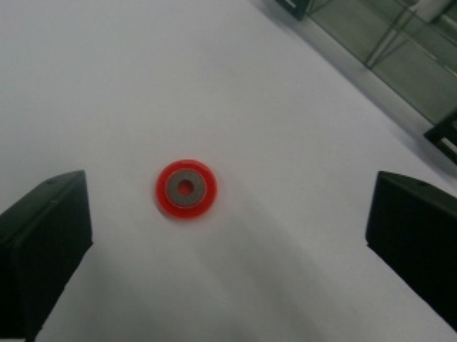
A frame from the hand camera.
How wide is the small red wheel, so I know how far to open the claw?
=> 2.8cm.
